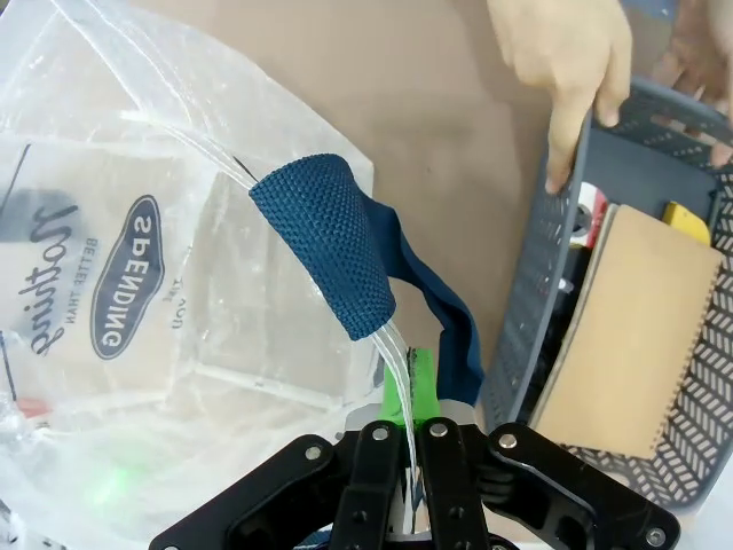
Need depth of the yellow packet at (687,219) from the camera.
It's about 27.5 centimeters away.
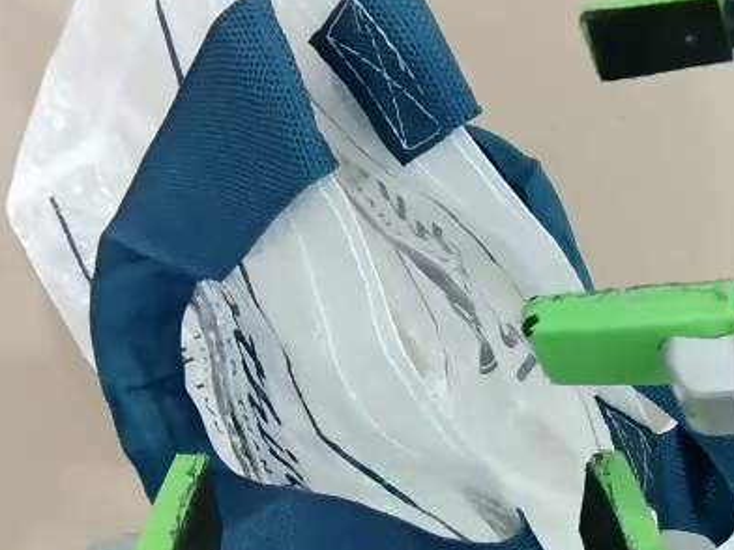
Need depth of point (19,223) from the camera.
It's about 34.0 centimeters away.
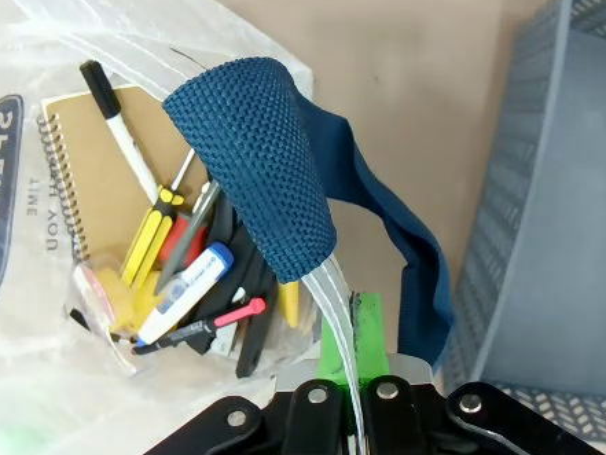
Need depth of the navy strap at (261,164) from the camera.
It's about 10.0 centimeters away.
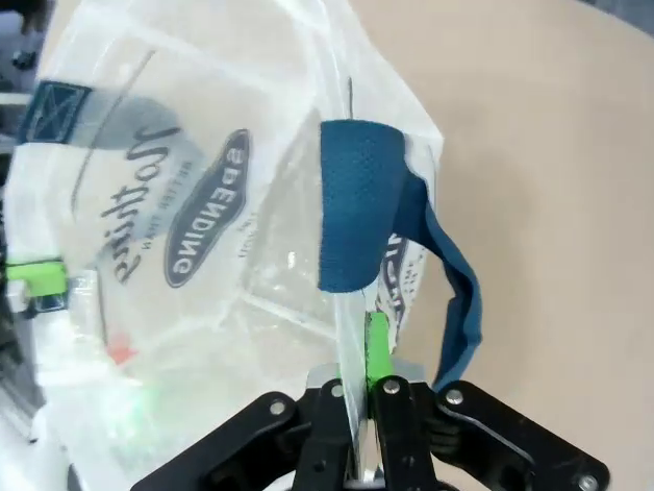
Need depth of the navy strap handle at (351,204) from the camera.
It's about 10.6 centimeters away.
